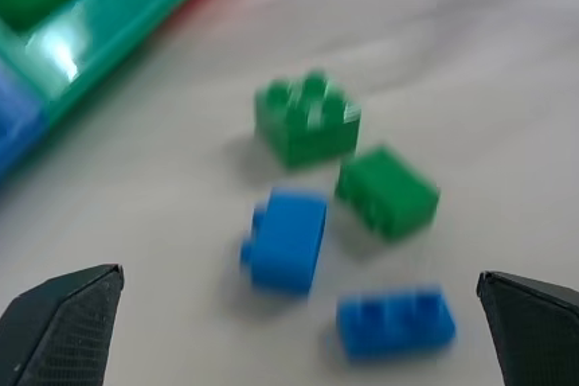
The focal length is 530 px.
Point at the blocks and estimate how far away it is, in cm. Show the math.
Pixel: (285, 240)
Edges: (250, 232), (320, 249)
Apparent span = √((320 - 250)² + (249 - 232)²) = 72 px
Actual span ≈ 2.4 cm
Depth = focal length · actual span / apparent span = 530 · 2.4 / 72 = 17.7 cm
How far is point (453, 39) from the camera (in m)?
0.26
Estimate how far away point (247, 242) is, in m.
0.17
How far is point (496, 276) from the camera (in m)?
0.10
